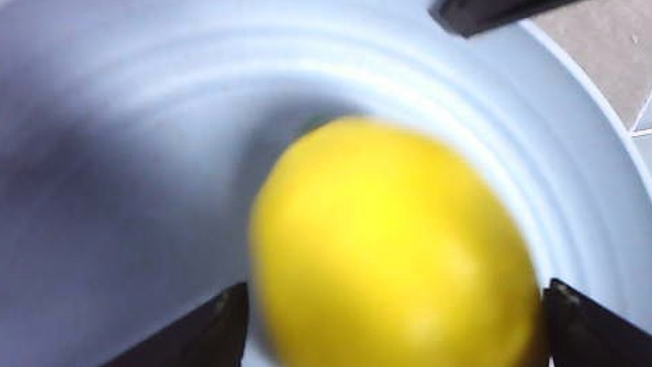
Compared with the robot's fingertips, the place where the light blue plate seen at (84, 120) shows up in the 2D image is higher.
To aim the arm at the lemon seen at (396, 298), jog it 0.0 inches left and 0.4 inches up.
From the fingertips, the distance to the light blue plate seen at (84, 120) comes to 4.8 inches.
